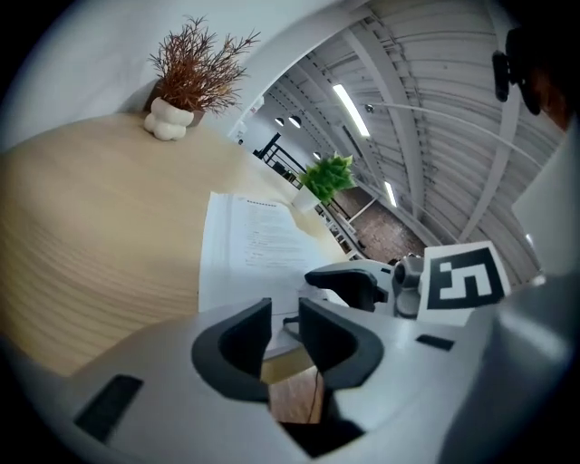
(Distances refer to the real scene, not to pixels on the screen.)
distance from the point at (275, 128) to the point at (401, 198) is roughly 5.1 metres
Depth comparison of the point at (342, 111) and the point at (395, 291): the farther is the point at (342, 111).
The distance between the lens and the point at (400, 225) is 3.7 metres.
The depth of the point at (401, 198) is 3.5 metres.
